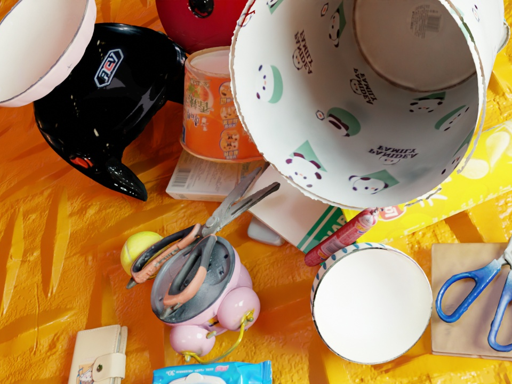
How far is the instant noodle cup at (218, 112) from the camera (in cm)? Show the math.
Opposite edges: (198, 50), (232, 162)
True span across the view ≈ 15.4 cm
Apparent span = sqrt((232 - 198)^2 + (162 - 50)^2) = 117 px
Focal length ≈ 490 px
Distance from the camera = focal length * true span / apparent span = 490 * 15.4 / 117 = 64.5 cm
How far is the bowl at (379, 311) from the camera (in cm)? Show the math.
Opposite edges: (310, 303), (432, 303)
True span across the view ≈ 12.2 cm
Apparent span = 432 - 310 = 122 px
Distance from the camera = focal length * true span / apparent span = 490 * 12.2 / 122 = 49.0 cm
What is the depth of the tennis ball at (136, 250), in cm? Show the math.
Opposite edges: (157, 233), (124, 270)
True span across the view ≈ 6.7 cm
Apparent span = sqrt((157 - 124)^2 + (270 - 233)^2) = 50 px
Distance from the camera = focal length * true span / apparent span = 490 * 6.7 / 50 = 65.7 cm
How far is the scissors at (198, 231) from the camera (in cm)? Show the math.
Opposite edges: (144, 275), (273, 182)
True span across the view ≈ 19.2 cm
Apparent span = sqrt((273 - 144)^2 + (275 - 182)^2) = 159 px
Distance from the camera = focal length * true span / apparent span = 490 * 19.2 / 159 = 59.2 cm
